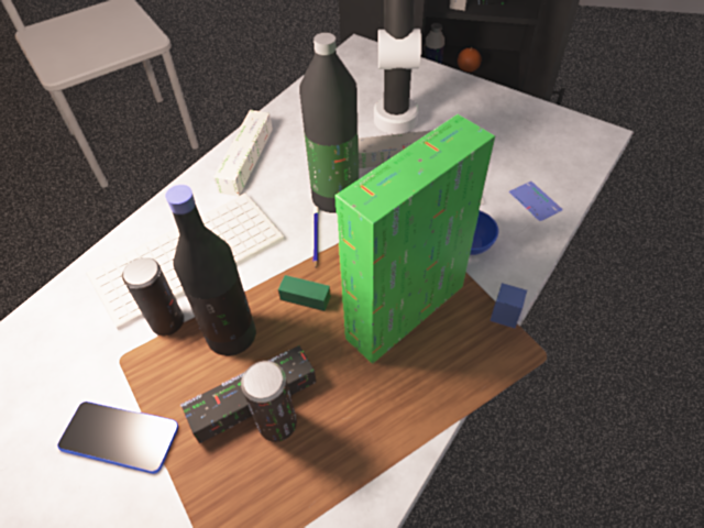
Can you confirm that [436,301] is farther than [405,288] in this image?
Yes

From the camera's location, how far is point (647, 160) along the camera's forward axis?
2.20 metres

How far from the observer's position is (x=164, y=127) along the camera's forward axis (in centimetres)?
240.3

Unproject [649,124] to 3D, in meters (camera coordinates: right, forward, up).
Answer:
(1.215, 2.330, 0.568)

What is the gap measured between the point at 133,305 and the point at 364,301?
0.39m

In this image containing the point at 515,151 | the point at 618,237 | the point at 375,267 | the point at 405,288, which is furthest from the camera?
the point at 618,237

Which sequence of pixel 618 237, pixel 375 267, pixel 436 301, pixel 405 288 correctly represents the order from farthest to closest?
pixel 618 237, pixel 436 301, pixel 405 288, pixel 375 267

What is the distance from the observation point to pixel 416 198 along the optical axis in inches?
24.54

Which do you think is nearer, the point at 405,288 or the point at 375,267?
the point at 375,267

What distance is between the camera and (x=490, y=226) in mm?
955

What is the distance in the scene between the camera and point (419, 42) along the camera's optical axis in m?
1.01

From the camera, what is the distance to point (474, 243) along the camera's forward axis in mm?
960

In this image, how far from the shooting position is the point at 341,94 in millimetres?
832

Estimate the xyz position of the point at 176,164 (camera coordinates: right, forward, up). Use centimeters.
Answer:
(-69.4, 225.8, 39.4)

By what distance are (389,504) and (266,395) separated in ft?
0.70

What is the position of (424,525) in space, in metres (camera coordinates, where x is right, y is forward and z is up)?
(0.179, 1.419, -0.650)

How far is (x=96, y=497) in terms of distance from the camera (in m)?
0.73

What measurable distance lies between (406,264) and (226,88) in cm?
210.8

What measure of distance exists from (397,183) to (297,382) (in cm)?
32.3

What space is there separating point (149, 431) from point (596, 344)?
1.39 metres

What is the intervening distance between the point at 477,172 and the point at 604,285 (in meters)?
1.34

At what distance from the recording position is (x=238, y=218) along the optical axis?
0.99 m

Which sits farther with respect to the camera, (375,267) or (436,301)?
(436,301)
